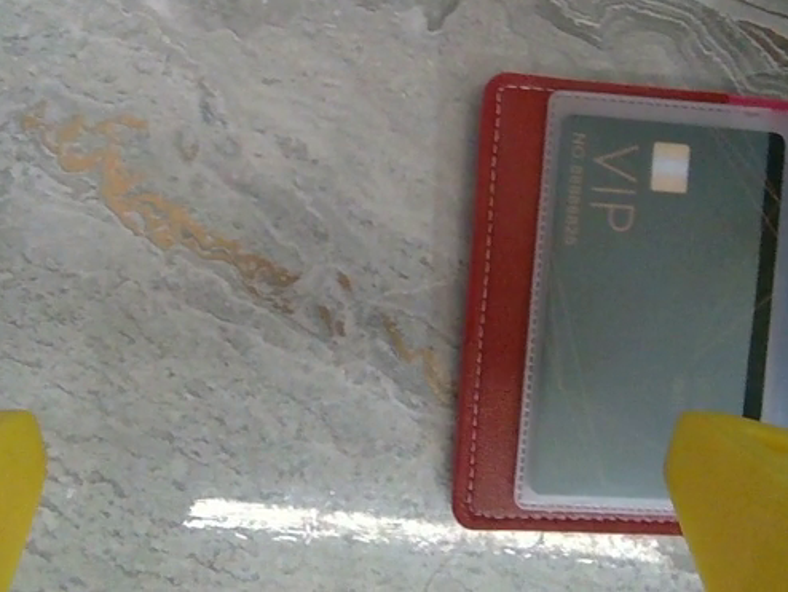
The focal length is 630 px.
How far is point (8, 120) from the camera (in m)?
0.140
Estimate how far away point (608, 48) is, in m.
0.149
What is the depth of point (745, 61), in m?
0.152
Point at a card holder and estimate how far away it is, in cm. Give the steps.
Pixel: (485, 307)
Opposite edges: (646, 534), (669, 91)
Apparent size = √((669 − 646)² + (534 − 91)²) = 444 px
Actual size ≈ 10.3 cm
Distance from the camera = focal length × actual size / apparent size = 630 × 10.3 / 444 = 14.6 cm
